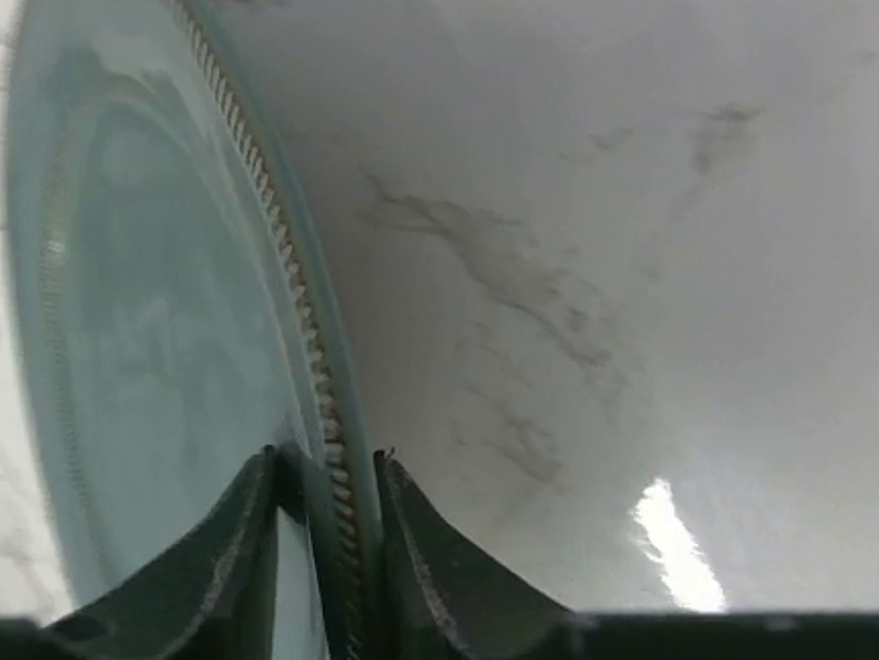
Q: Is the teal plate seen at 185,346 beyond where the jaws end up after a 10 centimeters advance along their pointing direction? (yes/no)
A: no
Q: Horizontally speaking, is the teal plate seen at 185,346 right of the tool tip? (yes/no)
A: no
